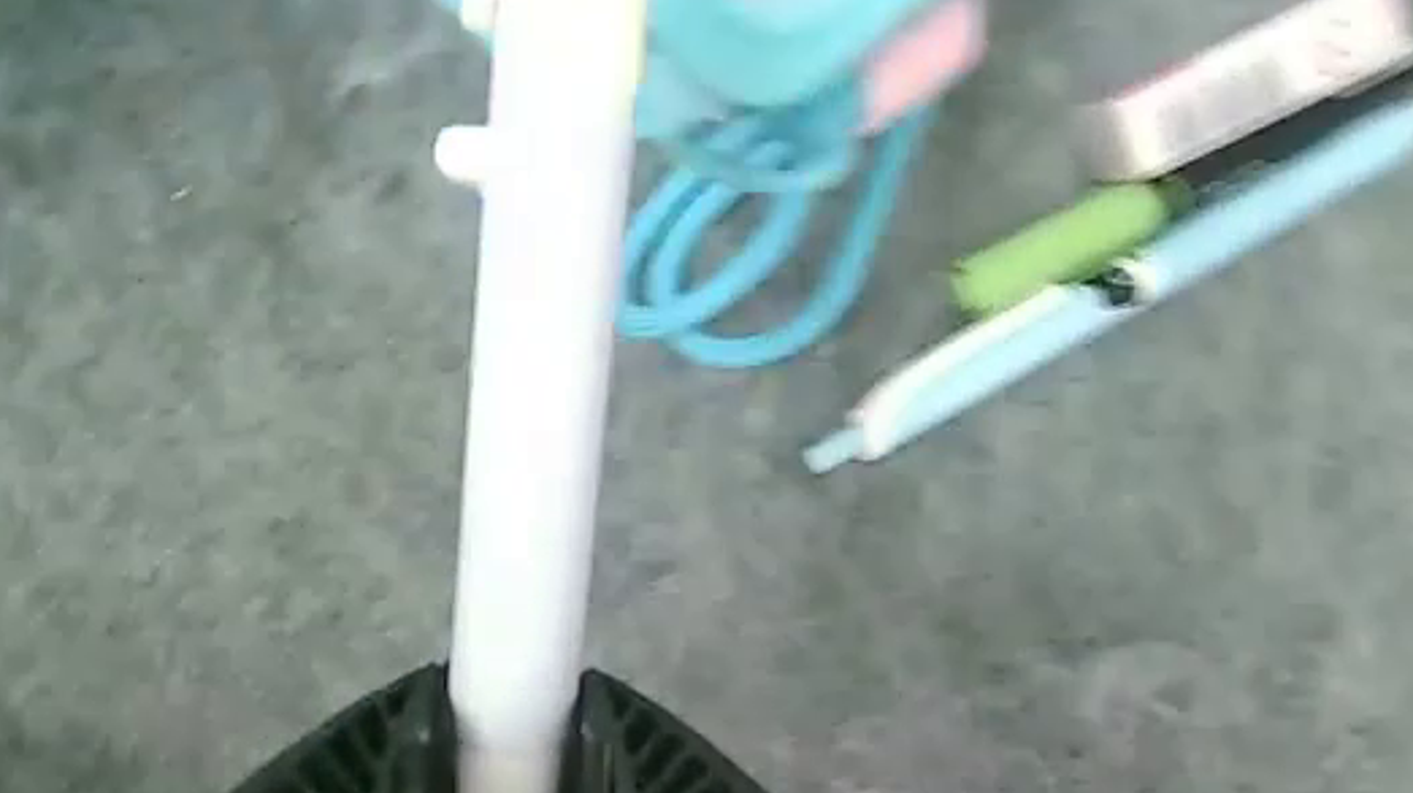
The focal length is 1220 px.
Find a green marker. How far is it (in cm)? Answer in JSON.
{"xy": [1073, 244], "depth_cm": 23.9}
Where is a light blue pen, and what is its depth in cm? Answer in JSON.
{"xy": [989, 355], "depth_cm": 24.0}
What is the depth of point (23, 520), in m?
0.231
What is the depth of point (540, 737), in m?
0.127
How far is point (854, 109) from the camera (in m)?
0.172
